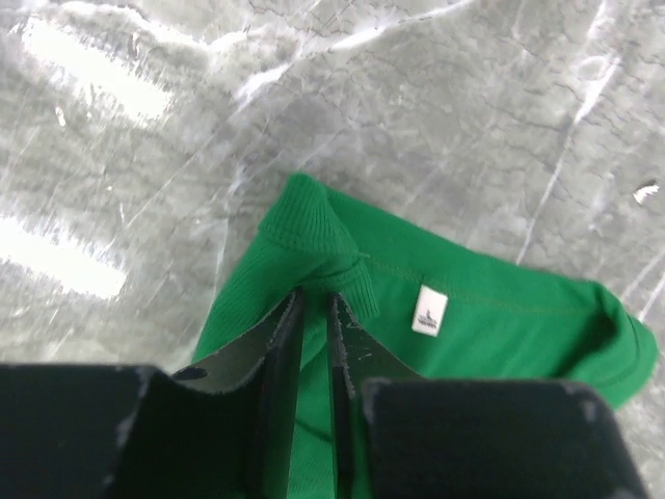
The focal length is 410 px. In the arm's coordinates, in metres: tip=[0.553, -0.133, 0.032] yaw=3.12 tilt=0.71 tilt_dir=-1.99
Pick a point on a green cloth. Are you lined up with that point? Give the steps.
Green cloth: at (515, 321)
Where the gripper would land if lowered vertically: (311, 296)
Error right in the picture ≈ 0.099 m
Error up in the picture ≈ -0.022 m
Picture right, in the arm's axes = (cos(yaw), sin(yaw)) = (cos(3.12), sin(3.12)) = (-1.000, 0.022)
Picture up, in the arm's axes = (-sin(yaw), cos(yaw)) = (-0.022, -1.000)
Move = error right × picture right + error up × picture up = 0.099 × (-1.000, 0.022) + (-0.022) × (-0.022, -1.000) = (-0.099, 0.024) m
New position = tip + move = (0.553, -0.133) + (-0.099, 0.024) = (0.454, -0.109) m
Distance to move = √((-0.099)² + 0.024²) = 0.102 m
Lined up (within 0.02 m)? 0.102 ≥ 0.02, so no
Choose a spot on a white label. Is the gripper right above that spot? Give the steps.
White label: at (430, 307)
Where the gripper would land if lowered vertically: (311, 296)
Error right in the picture ≈ 0.054 m
Error up in the picture ≈ -0.011 m
Picture right, in the arm's axes = (cos(yaw), sin(yaw)) = (cos(3.12), sin(3.12)) = (-1.000, 0.022)
Picture up, in the arm's axes = (-sin(yaw), cos(yaw)) = (-0.022, -1.000)
Move = error right × picture right + error up × picture up = 0.054 × (-1.000, 0.022) + (-0.011) × (-0.022, -1.000) = (-0.054, 0.012) m
New position = tip + move = (0.553, -0.133) + (-0.054, 0.012) = (0.499, -0.121) m
Distance to move = √((-0.054)² + 0.012²) = 0.055 m
Lined up (within 0.02 m)? 0.055 ≥ 0.02, so no
